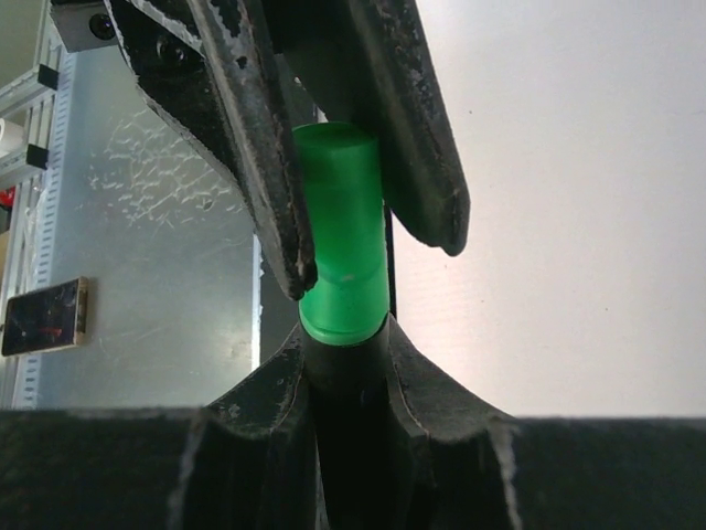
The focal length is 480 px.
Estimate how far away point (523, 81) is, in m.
0.328
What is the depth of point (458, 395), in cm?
8.4
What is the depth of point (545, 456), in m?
0.032
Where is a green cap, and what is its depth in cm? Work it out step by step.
Location: (345, 304)
Opposite edges: (339, 122), (345, 344)
Size in pixels = √((345 - 339)² + (344 - 122)²) = 222 px
True size ≈ 4.0 cm
Depth = focal length × true size / size in pixels = 480 × 4.0 / 222 = 8.6 cm
